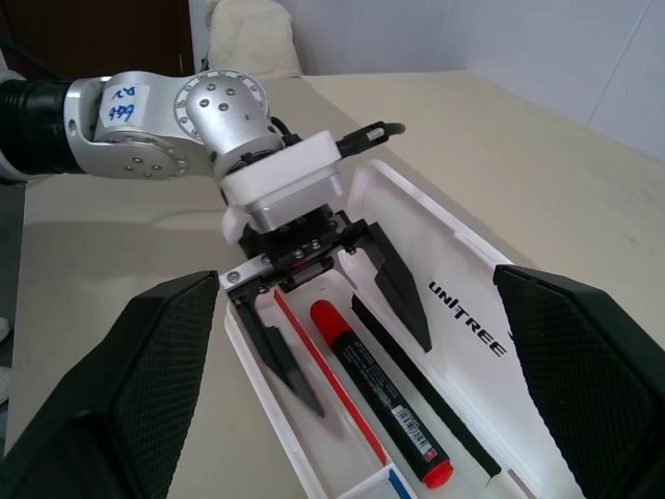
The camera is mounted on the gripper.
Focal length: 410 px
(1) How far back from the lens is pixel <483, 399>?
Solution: 10.0 in.
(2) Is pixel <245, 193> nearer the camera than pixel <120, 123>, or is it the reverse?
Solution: Pixel <245, 193>.
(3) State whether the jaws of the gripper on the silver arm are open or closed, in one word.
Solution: Open
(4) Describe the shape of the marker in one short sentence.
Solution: The marker is a long, straight cylinder.
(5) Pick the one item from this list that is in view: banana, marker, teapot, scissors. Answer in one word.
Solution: Marker
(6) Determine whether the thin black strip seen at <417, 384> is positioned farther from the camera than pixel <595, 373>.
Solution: Yes.
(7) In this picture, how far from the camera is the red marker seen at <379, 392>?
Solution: 9.9 in.
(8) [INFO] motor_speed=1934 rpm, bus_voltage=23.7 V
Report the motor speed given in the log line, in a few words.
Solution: 1934 rpm
